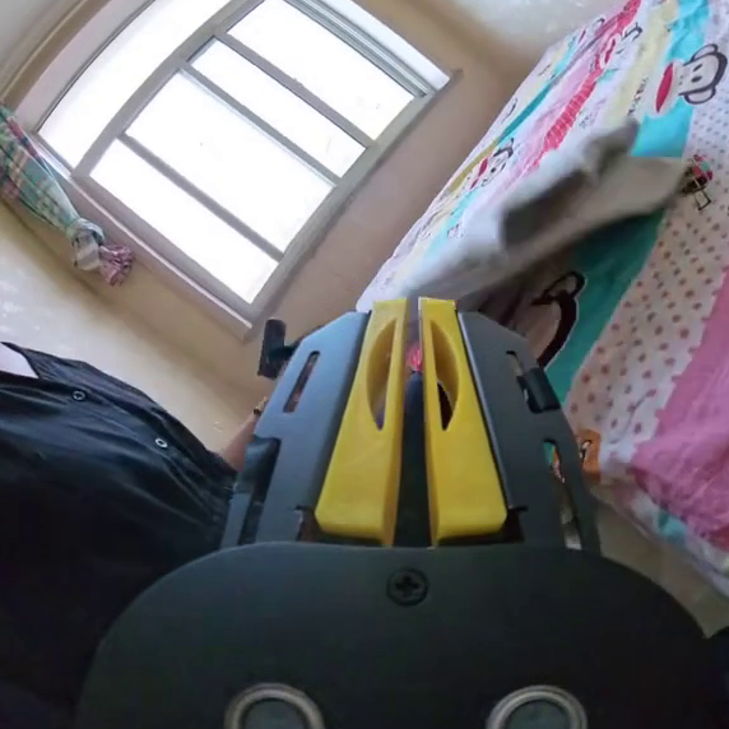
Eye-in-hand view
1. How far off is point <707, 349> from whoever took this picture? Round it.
0.2m.
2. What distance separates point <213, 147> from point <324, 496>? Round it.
2.3m.
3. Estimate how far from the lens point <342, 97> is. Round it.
1.8m.
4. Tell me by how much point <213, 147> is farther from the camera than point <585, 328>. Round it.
1.4m.
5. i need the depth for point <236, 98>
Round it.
1.7m.
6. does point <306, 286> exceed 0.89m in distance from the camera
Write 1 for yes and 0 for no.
1
